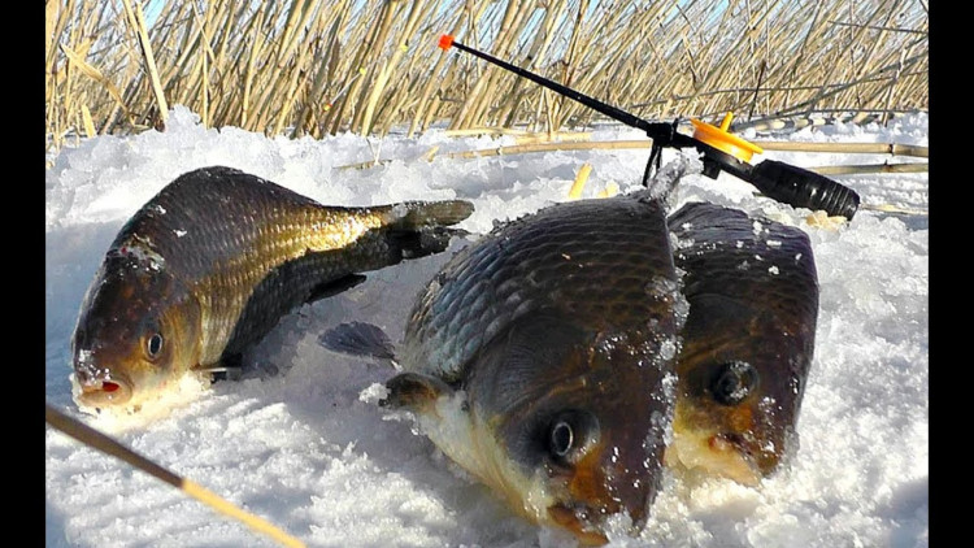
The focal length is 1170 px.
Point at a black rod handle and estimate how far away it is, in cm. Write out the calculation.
Pixel: (803, 188)
Endpoints: (751, 170), (857, 207)
Span in pixels = sqrt((857 - 751)^2 + (207 - 170)^2) = 112 px
Actual span: about 9.4 cm
Distance from the camera = focal length * actual span / span in pixels = 1170 * 9.4 / 112 = 98.2 cm
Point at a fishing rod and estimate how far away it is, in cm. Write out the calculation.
Pixel: (712, 151)
Endpoints: (439, 42), (856, 209)
Span in pixels = sqrt((856 - 439)^2 + (209 - 42)^2) = 449 px
Actual span: about 37.5 cm
Distance from the camera = focal length * actual span / span in pixels = 1170 * 37.5 / 449 = 97.7 cm
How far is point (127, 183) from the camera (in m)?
1.128
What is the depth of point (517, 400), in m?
0.608
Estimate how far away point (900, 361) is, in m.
0.784
